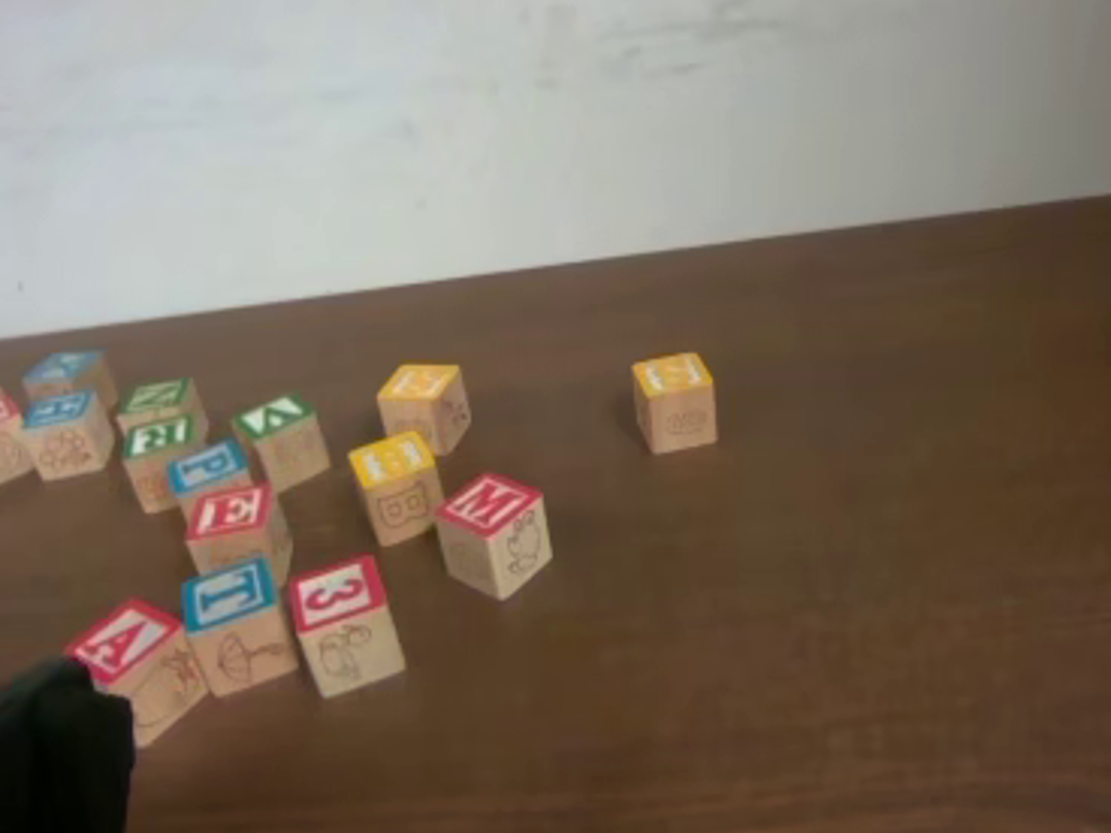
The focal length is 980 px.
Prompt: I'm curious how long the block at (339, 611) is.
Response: It measures roughly 41 mm.

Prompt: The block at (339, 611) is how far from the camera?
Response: Depth: 326 mm.

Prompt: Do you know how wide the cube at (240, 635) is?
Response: Probably around 31 mm.

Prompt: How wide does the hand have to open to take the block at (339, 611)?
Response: Just about 29 mm.

